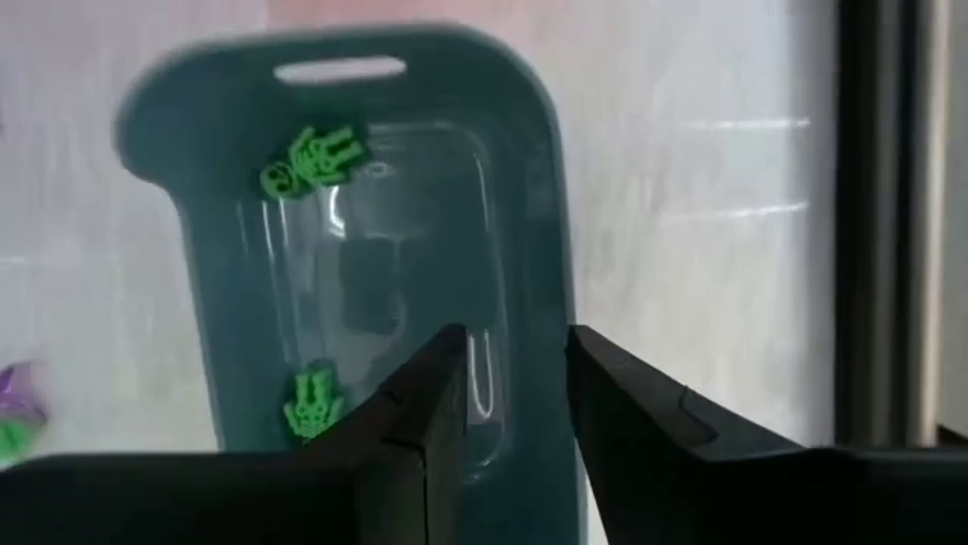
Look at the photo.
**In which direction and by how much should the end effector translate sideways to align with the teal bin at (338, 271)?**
left by 62 millimeters

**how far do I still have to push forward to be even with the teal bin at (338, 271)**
around 68 millimeters

